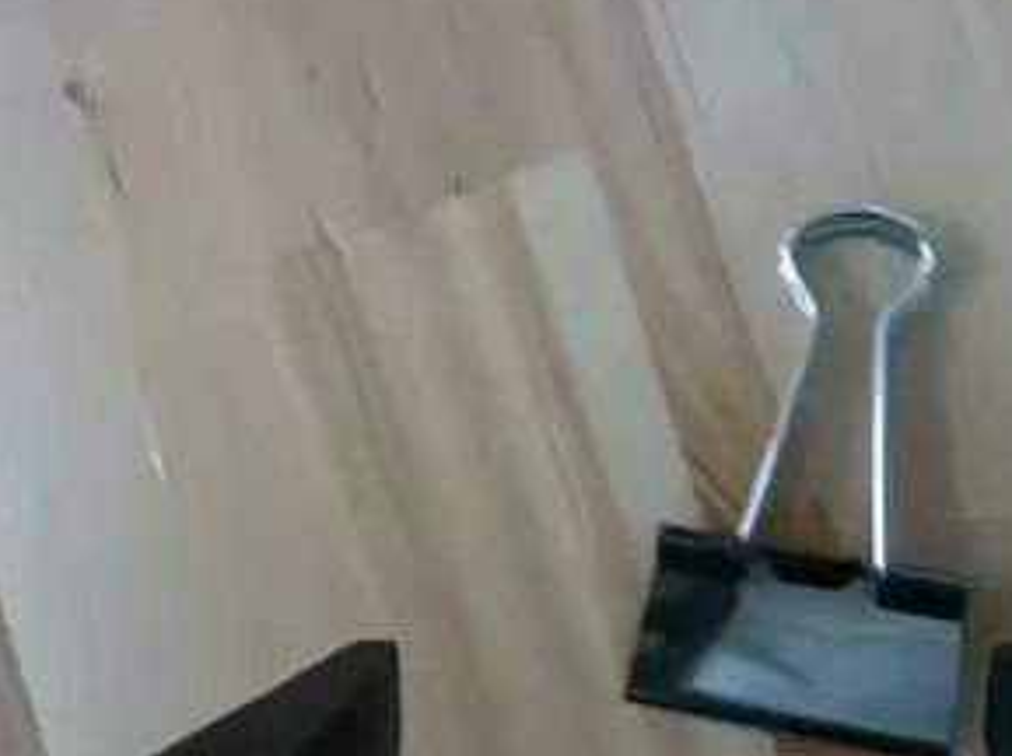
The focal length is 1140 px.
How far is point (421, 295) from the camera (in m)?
0.134
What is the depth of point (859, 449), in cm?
12.7
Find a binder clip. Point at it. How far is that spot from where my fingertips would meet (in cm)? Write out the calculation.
Where the fingertips would meet: pixel (721, 701), depth: about 11.0 cm
Binder clip: pixel (800, 645), depth: about 12.2 cm
Ahead = object depth - fingertip depth = 12.2 - 11.0 = 1.2 cm
Right of the fingertips: about 1.0 cm
Down from the fingertips: about -0.4 cm
Total distance = sqrt(ahead^2 + right^2 + down^2) = sqrt(1.2^2 + 1.0^2 + (-0.4)^2) = 1.6 cm
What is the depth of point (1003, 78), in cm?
12.2
